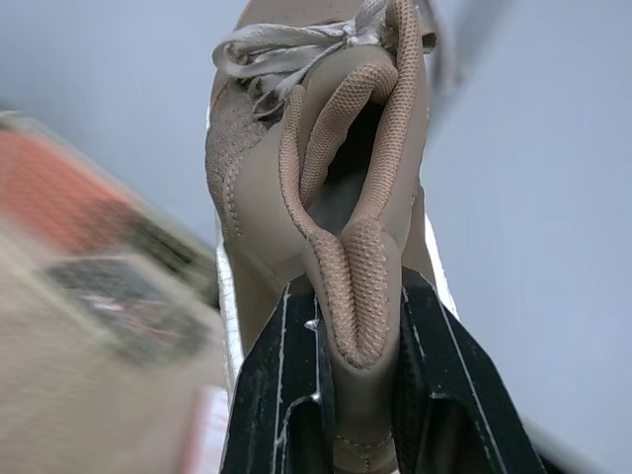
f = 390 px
Query: Give me the depth of the tan shoe at (327, 148).
Result: Roughly 9.5 cm.
Query: I want to know how far the spot at pixel (325, 166) is from the camera.
Result: Roughly 9.7 cm.
Query: depth from camera for the spot at pixel (224, 99)
Result: Roughly 13.6 cm.
Query: i need the depth for the spot at pixel (410, 91)
Result: Roughly 8.7 cm.
